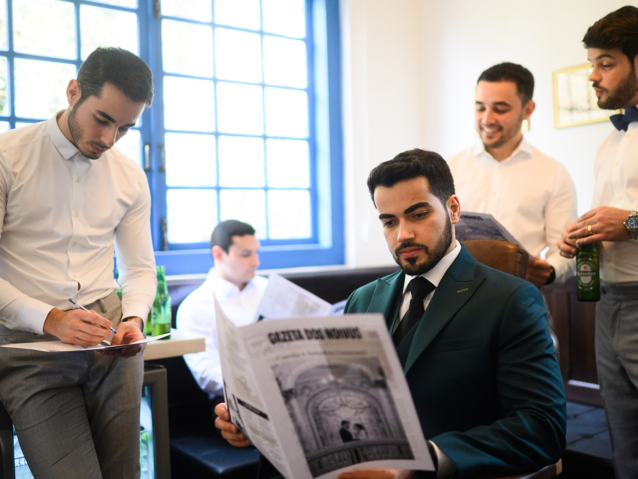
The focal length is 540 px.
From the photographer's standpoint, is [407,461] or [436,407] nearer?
[407,461]

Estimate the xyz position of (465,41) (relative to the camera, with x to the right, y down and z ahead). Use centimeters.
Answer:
(99, -133, 361)

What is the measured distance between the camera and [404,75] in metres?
3.86

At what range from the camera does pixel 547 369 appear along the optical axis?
112 centimetres

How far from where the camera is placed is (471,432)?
1.04 meters

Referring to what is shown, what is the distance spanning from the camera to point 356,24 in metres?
3.69

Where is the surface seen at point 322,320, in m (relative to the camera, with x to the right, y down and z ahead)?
(0.01, 0.12, 0.80)

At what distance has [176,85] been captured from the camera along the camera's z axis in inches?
128

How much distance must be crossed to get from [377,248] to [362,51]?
1.35 m

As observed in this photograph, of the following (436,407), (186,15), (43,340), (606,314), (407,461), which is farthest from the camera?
(186,15)

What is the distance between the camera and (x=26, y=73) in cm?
282

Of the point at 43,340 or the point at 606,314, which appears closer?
the point at 43,340

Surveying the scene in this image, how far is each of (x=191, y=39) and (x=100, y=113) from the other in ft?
6.50

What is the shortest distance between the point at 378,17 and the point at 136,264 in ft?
8.88

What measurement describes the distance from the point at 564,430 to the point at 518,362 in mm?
167

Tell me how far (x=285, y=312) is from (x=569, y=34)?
225cm

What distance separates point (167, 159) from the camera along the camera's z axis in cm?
322

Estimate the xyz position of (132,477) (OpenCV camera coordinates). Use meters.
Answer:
(-0.55, 0.70, 1.62)

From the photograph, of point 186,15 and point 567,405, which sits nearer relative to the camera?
point 567,405

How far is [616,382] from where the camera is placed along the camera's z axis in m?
1.76

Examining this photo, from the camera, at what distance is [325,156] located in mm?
3746

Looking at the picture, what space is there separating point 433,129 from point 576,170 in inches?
44.5

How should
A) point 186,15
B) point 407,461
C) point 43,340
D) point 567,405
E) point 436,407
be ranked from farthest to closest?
point 186,15
point 567,405
point 43,340
point 436,407
point 407,461
